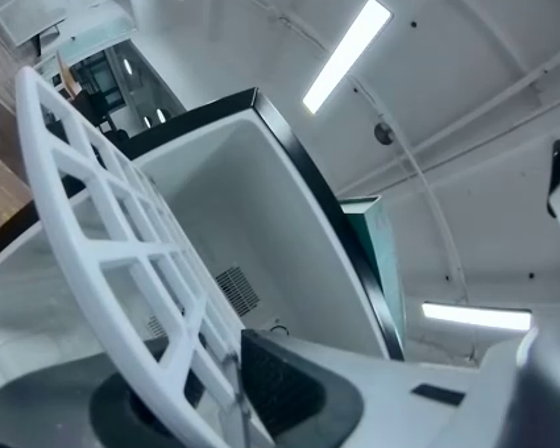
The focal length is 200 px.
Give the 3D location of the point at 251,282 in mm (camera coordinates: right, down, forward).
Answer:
(-48, 103, 339)

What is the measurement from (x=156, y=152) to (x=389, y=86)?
2.443m

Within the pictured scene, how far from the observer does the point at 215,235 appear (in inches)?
12.74

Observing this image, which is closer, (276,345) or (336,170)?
(276,345)

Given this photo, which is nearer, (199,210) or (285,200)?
(285,200)

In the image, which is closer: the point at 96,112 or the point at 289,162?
the point at 289,162

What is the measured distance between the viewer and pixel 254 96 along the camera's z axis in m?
0.174

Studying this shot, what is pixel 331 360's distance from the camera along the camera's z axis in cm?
6.8

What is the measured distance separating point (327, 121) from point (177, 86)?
2256 mm

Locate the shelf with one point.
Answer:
[115, 247]

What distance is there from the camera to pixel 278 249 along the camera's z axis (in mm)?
274

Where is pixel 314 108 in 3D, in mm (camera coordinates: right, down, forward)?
(362, -1081, 1798)

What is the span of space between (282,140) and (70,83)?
287.6 centimetres

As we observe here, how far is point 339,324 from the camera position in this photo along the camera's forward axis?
9.17 inches

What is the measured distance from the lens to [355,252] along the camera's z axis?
7.39 inches

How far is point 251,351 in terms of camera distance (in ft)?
0.278

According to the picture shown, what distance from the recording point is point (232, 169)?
235 mm

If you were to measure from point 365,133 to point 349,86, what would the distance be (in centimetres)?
54.6
